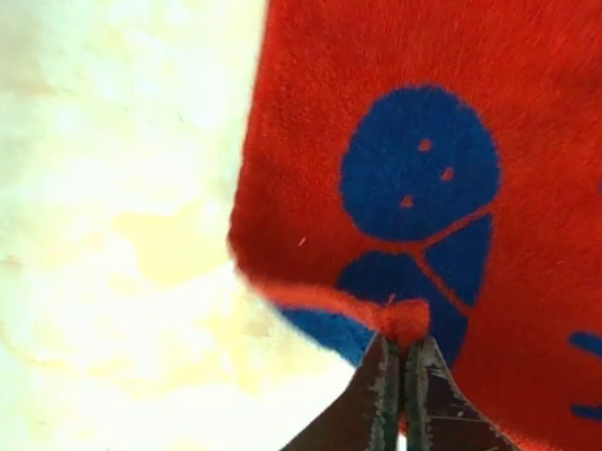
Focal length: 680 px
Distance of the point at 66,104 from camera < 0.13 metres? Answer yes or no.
No.

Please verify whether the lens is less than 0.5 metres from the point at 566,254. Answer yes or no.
Yes.

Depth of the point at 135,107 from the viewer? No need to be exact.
0.24 metres.

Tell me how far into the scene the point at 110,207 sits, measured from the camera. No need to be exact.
0.24 metres.

